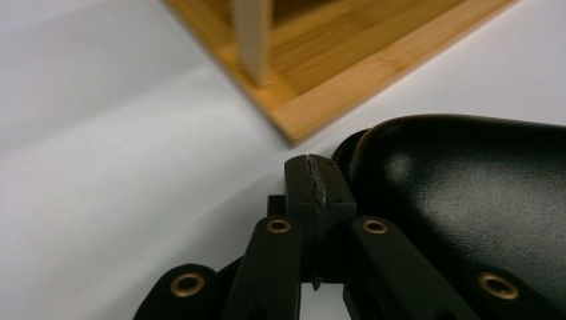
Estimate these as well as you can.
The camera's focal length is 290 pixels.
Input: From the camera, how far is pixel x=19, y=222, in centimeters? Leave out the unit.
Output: 13.0
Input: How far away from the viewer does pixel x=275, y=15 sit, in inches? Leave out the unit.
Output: 7.6
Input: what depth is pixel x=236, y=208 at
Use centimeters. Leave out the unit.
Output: 13.8
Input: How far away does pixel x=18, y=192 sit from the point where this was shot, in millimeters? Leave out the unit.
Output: 136
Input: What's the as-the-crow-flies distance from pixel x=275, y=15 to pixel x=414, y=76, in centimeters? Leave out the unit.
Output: 9.9
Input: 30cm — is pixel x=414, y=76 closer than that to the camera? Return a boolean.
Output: True
